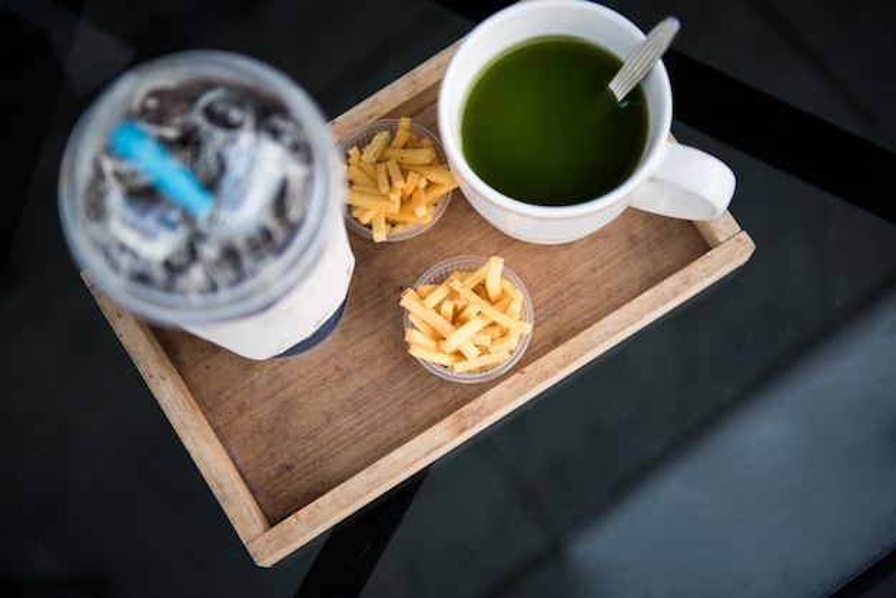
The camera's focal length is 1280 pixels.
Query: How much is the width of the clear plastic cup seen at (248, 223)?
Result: 104 millimeters
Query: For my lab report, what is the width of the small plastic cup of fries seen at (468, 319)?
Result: 58 millimeters
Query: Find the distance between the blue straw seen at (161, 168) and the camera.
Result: 457 millimeters
